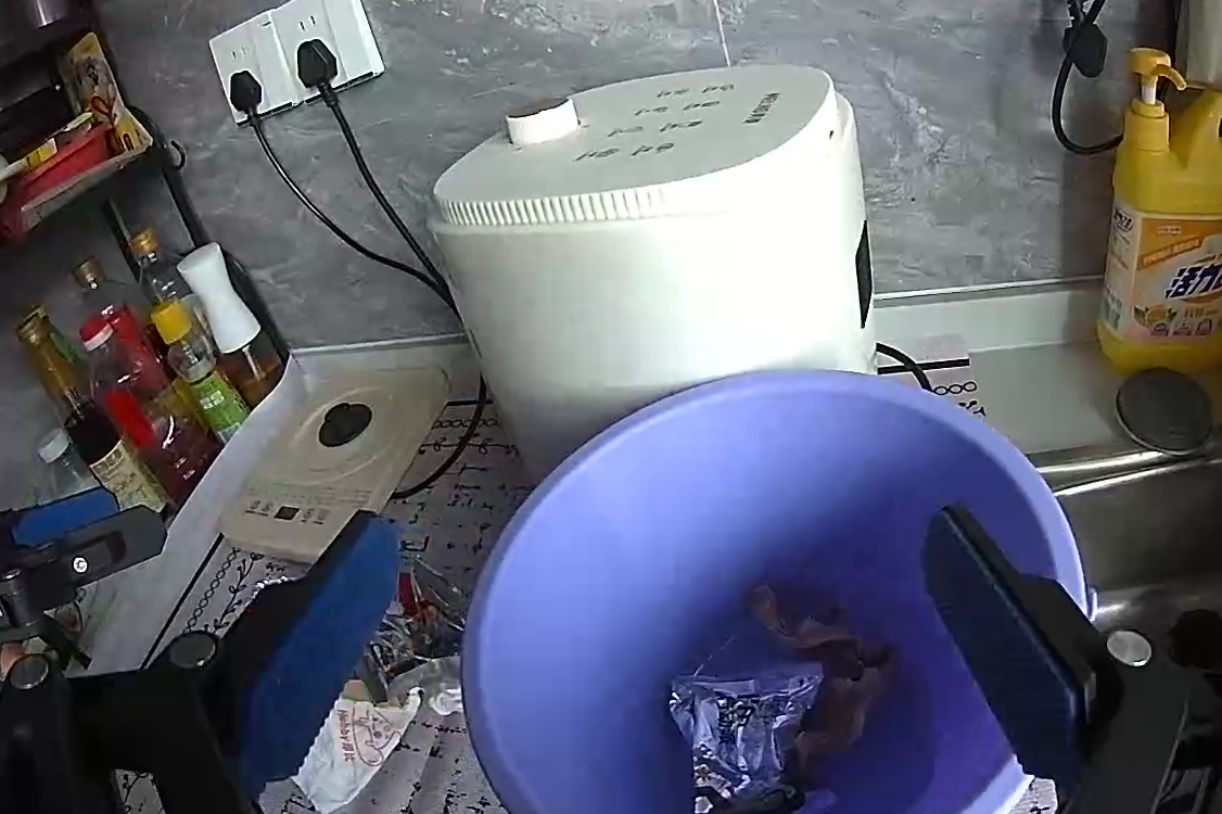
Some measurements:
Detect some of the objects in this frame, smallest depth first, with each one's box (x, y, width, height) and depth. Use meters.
1. white air fryer: [432, 65, 442, 413], 0.250 m
2. clear plastic wrapper: [355, 560, 112, 142], 0.320 m
3. black power cord: [296, 39, 155, 266], 0.451 m
4. black power cord: [229, 72, 259, 427], 0.475 m
5. sauce bottle: [151, 300, 98, 142], 0.537 m

